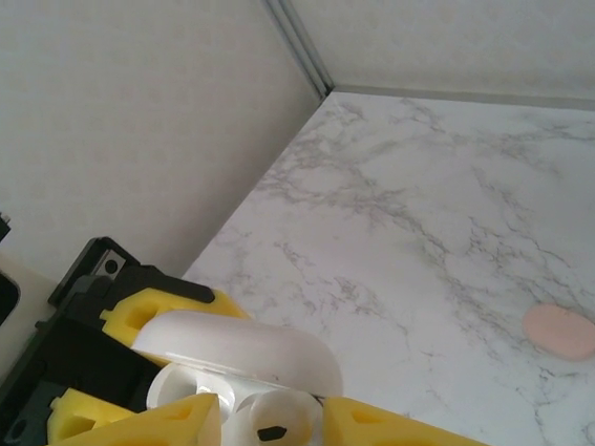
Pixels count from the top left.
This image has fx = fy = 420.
Is the case near (238, 346) at a distance of at most 4 centimetres from the gripper's fingertips, in a straight line? Write 1 for yes and 0 for no. Answer: 1
If the case near (238, 346) were slid to the white earbud near (275, 425), which way would it move in the image, down or up? Answer: down
